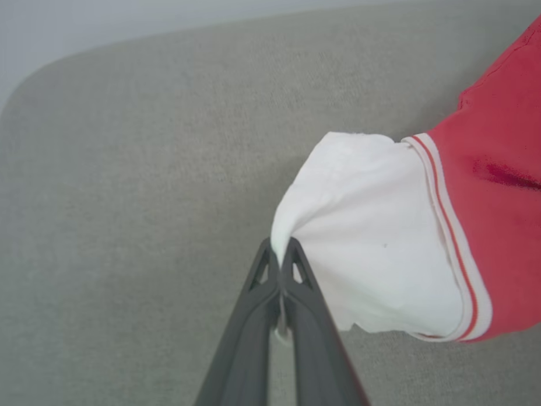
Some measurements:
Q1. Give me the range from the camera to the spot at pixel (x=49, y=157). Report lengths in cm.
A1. 30.6 cm from the camera.

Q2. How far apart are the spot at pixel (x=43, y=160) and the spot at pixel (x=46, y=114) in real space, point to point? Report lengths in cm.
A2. Around 5.9 cm, point to point.

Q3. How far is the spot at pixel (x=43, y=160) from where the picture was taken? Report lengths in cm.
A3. It's roughly 30.6 cm from the lens.

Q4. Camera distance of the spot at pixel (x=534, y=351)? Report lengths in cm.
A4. About 19.1 cm from the camera.

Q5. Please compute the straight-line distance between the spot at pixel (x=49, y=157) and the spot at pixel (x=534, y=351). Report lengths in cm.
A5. My estimate is 46.4 cm.

